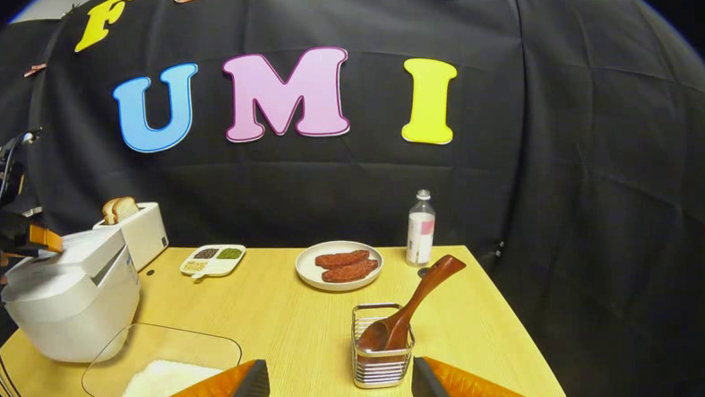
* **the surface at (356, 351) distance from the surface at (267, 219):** 0.630 m
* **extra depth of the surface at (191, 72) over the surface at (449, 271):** 0.377 m
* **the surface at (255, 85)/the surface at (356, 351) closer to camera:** the surface at (356, 351)
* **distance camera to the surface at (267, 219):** 0.857 m
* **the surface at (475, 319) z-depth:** 0.435 m
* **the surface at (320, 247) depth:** 0.739 m
